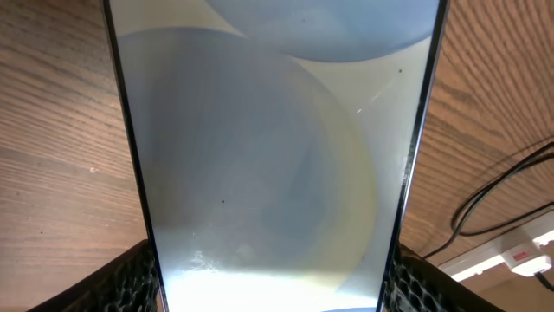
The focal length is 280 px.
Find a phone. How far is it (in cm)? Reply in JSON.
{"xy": [275, 87], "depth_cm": 6.7}
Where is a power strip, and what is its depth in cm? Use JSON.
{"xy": [481, 258], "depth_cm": 46.0}
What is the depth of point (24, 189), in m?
0.187
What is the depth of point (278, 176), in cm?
7.6
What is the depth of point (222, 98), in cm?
6.9
